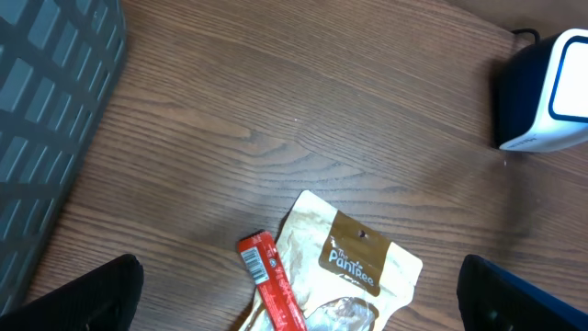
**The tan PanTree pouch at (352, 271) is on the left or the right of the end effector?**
The tan PanTree pouch at (352, 271)? right.

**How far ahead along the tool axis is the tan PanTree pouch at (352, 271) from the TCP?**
0.143 meters more.

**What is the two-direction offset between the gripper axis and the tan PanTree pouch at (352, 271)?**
The gripper should go 0.055 meters to the right and 0.146 meters down.

